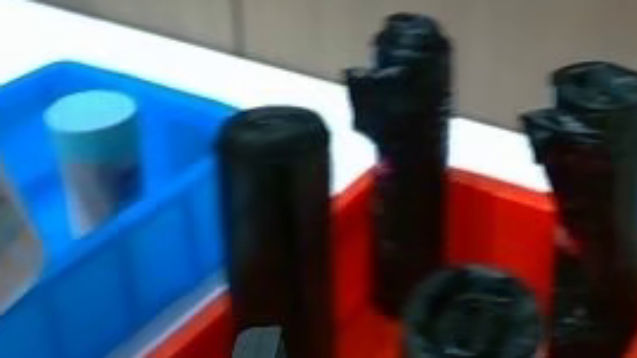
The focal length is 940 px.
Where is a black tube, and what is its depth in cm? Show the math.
Pixel: (273, 150)
Edges: (231, 295), (332, 292)
Size in pixels = sqrt((332 - 231)^2 + (295 - 292)^2) = 101 px
Actual size ≈ 3.9 cm
Distance = focal length * actual size / size in pixels = 940 * 3.9 / 101 = 36.3 cm
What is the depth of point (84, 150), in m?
0.51
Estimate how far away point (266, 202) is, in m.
0.34
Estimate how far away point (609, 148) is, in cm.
38.0
